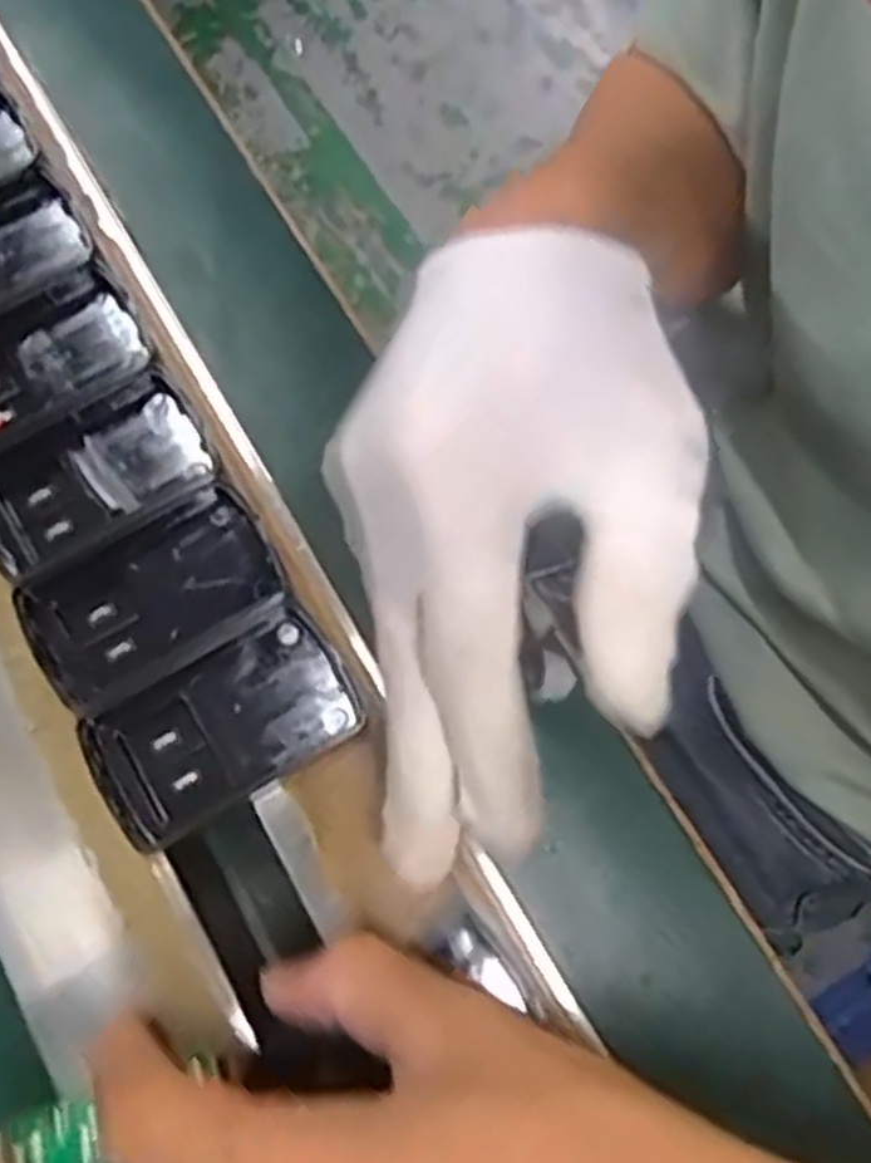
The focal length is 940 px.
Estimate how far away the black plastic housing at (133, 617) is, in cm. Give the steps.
Endpoints: (37, 663), (265, 543)
Real span ≈ 7.3 cm
Apparent span = √((265 - 37)² + (663 - 543)²) = 258 px
Depth = focal length × real span / apparent span = 940 × 7.3 / 258 = 26.6 cm
